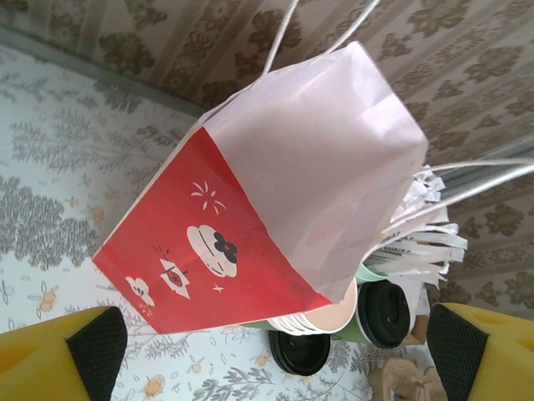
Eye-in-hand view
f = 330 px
If the robot kept only the right half of the image, would the lid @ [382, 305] still be visible?
Yes
Which way should the gripper move sideways to back away from the lid, left or right, from the camera's view?
Left
